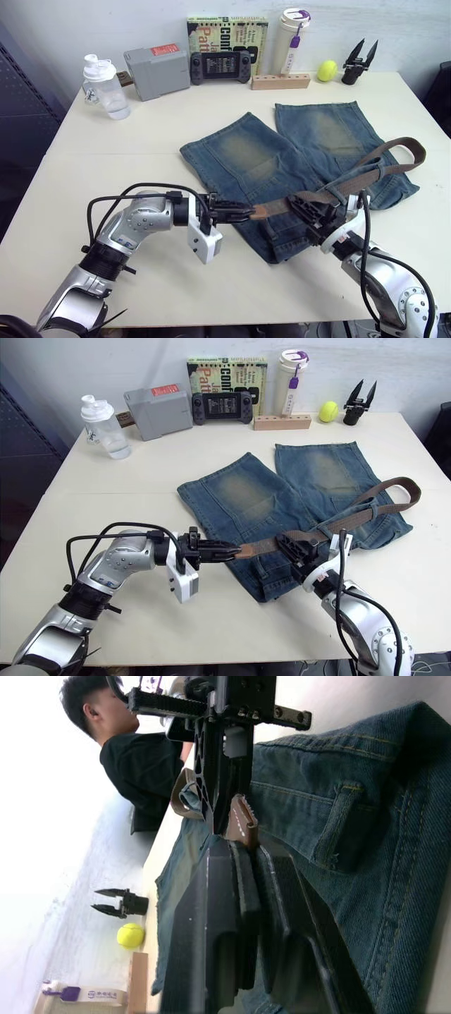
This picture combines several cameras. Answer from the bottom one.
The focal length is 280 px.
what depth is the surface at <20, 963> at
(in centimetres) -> 60.3 cm
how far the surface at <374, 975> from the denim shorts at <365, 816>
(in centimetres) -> 8.7 cm
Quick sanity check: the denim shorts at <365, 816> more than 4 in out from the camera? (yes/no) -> yes
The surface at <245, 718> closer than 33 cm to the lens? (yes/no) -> yes
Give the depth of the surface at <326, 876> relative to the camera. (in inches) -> 7.5 in
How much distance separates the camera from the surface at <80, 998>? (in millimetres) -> 528 mm
